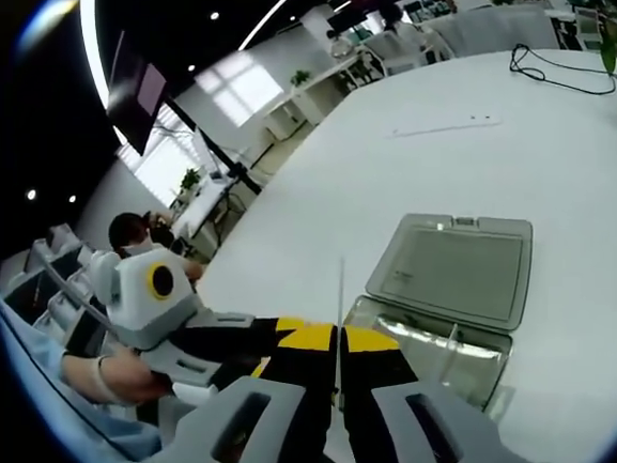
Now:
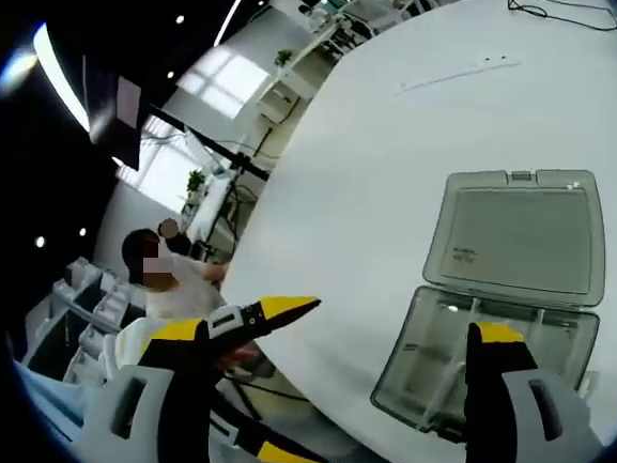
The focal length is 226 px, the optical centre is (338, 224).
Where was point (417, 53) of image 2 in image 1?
[415, 103]
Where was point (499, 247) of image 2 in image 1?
[433, 275]
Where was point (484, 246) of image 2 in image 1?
[421, 273]
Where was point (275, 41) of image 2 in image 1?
[297, 58]
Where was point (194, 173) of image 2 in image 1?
[190, 171]
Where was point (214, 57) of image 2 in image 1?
[235, 61]
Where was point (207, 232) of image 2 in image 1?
[195, 229]
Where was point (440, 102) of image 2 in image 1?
[420, 151]
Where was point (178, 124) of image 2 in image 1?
[187, 120]
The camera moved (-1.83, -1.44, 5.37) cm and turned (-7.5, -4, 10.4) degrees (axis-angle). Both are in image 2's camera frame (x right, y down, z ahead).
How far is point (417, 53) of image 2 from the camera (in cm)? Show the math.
Match in image 1: (415, 103)
Lens distortion: too large to triangulate
Estimated depth ≈ 43.4 cm
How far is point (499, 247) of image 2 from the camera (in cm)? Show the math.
Match in image 1: (433, 275)
Lens distortion: too large to triangulate
Estimated depth ≈ 15.3 cm
